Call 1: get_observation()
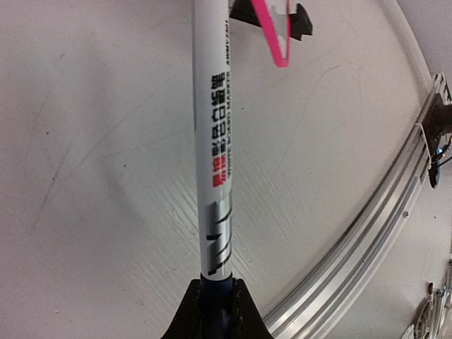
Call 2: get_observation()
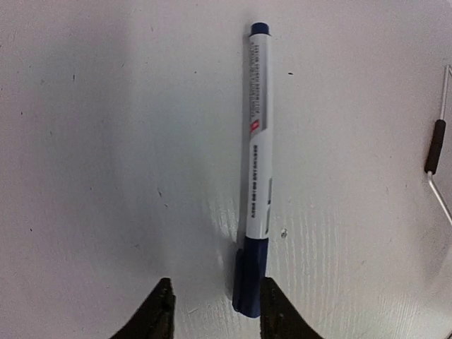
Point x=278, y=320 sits 2.8in from the camera.
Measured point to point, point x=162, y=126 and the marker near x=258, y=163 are 1.8in apart.
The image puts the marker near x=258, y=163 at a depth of 4.3in.
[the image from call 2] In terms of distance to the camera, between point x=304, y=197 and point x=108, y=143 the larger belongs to point x=304, y=197.
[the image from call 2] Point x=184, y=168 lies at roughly 4.1in from the camera.
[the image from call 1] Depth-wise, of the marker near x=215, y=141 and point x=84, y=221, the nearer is the marker near x=215, y=141.
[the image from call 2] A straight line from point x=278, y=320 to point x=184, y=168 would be 2.9in long.
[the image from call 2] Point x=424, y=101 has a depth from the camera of 5.9in.
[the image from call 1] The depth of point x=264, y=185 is 8.2in.
